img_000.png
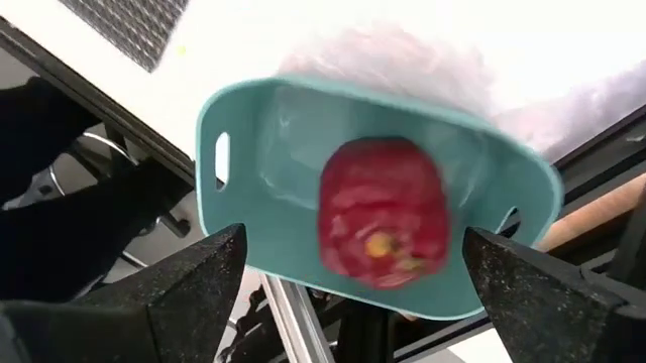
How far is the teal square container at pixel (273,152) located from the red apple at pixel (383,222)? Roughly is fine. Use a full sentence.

The teal square container at pixel (273,152) and the red apple at pixel (383,222) sit about 10 centimetres from each other.

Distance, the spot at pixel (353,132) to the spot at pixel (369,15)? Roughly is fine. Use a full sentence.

The vector from the spot at pixel (353,132) to the spot at pixel (369,15) has a length of 6 centimetres.

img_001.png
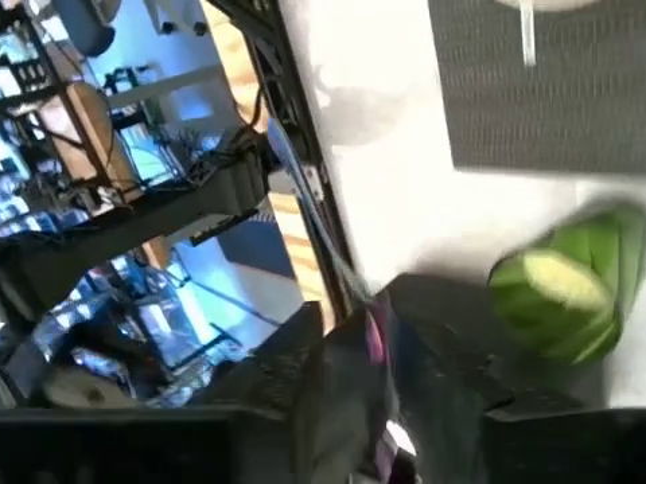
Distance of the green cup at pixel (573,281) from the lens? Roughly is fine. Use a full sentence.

The green cup at pixel (573,281) has a depth from the camera of 29 centimetres.

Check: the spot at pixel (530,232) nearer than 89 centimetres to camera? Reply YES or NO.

YES.

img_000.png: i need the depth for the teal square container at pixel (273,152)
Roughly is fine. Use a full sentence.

The distance between the camera and the teal square container at pixel (273,152) comes out to 22 centimetres.

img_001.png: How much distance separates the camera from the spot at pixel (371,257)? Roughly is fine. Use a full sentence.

In camera coordinates, the spot at pixel (371,257) has a depth of 63 centimetres.

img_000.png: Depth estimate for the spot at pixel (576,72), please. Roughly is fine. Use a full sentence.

The estimated depth of the spot at pixel (576,72) from the camera is 16 centimetres.

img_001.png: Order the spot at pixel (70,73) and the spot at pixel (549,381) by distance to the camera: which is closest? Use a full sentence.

Comparing the spot at pixel (70,73) and the spot at pixel (549,381), the smaller distance from the camera belongs to the spot at pixel (549,381).

